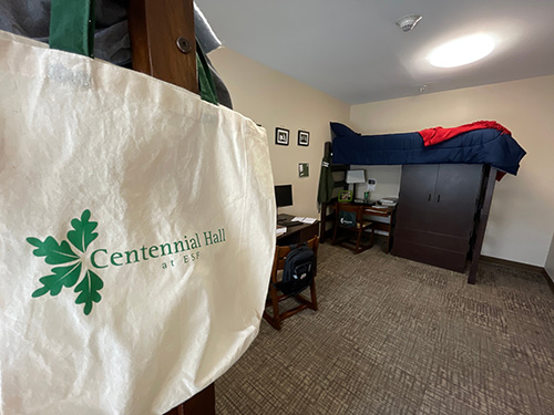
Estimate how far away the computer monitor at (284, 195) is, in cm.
277.9
